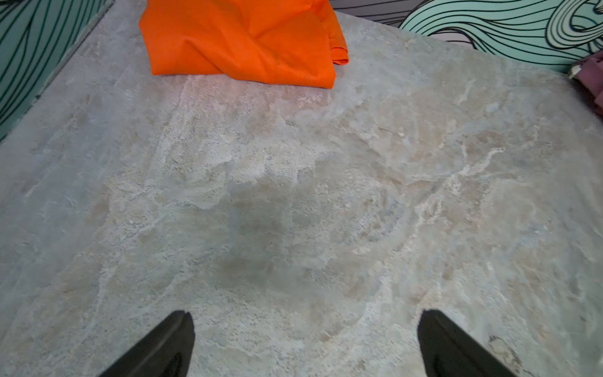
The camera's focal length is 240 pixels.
point (173, 335) depth value (inches) ... 3.2
the t-shirt at (242, 28) range from camera (inches) ... 10.5
range to point (116, 29) (inches) ... 11.6
